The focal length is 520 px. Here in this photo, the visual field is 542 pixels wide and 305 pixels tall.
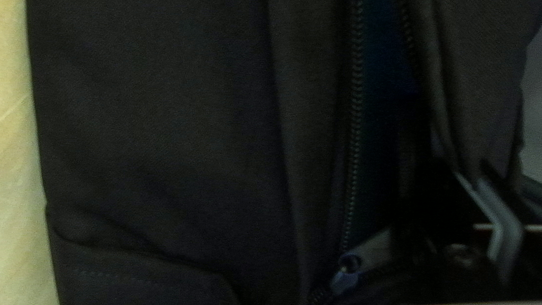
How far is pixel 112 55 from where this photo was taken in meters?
0.203

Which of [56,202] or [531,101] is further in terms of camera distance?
[531,101]

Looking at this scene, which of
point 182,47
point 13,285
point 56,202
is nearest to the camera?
point 182,47

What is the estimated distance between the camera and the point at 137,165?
21.0cm

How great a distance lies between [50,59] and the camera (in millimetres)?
209

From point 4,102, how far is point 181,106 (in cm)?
7.8

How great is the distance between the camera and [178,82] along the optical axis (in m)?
0.200

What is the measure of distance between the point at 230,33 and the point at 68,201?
10.2cm

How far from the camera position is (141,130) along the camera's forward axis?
20.6 cm

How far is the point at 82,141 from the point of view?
8.44 inches

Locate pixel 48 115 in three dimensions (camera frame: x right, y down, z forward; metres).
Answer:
(-0.093, -0.015, 0.216)

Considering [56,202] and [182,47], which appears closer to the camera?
[182,47]

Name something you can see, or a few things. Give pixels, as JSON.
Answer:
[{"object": "zip", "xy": [353, 133]}]

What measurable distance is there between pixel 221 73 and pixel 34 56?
0.258ft

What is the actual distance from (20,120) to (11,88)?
0.016 m

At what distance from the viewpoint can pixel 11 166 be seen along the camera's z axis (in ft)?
0.752

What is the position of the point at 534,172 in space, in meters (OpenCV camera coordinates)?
(0.317, 0.025, 0.642)

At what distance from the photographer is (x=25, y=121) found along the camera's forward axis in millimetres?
225
